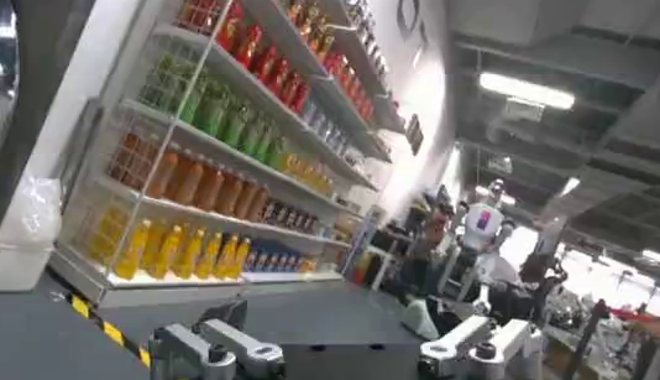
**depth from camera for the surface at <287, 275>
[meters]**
About 3.017m.

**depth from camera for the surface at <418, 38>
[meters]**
About 4.524m.

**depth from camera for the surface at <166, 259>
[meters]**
About 1.755m.

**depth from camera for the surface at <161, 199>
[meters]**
About 1.588m.

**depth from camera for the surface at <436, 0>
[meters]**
About 4.666m.

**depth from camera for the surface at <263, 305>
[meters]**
About 2.408m.

